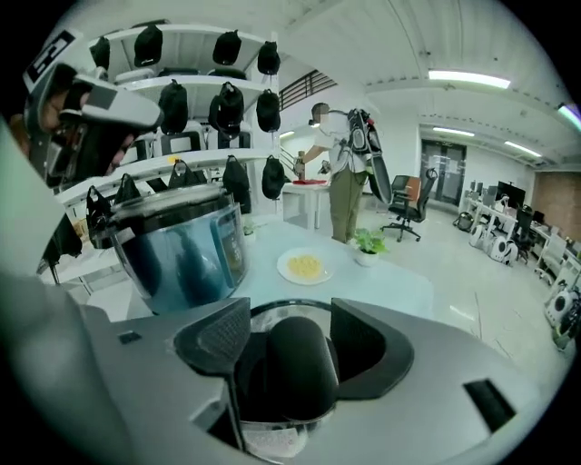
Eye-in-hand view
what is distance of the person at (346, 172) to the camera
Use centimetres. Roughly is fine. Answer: I'd say 108 centimetres.
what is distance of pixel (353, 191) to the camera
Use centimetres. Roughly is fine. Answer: Roughly 114 centimetres.
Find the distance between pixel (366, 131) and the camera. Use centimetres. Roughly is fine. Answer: Roughly 89 centimetres from the viewpoint.
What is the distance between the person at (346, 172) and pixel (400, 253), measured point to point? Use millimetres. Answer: I'd say 1310 millimetres.
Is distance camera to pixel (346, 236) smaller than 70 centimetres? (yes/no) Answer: no
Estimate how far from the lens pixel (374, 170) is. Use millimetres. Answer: The depth is 946 millimetres.
